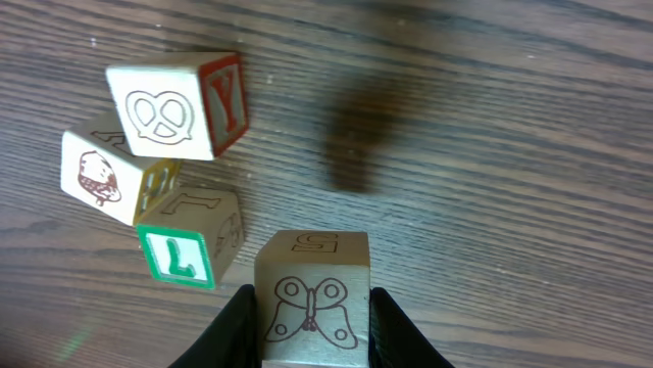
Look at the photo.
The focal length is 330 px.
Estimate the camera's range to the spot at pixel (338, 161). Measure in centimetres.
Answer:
13.0
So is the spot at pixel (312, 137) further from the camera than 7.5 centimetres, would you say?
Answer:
Yep
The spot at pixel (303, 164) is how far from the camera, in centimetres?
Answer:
13.4
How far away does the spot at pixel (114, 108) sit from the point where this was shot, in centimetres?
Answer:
13.9
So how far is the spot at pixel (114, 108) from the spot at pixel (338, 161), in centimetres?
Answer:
9.7
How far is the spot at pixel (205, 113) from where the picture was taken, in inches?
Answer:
3.9
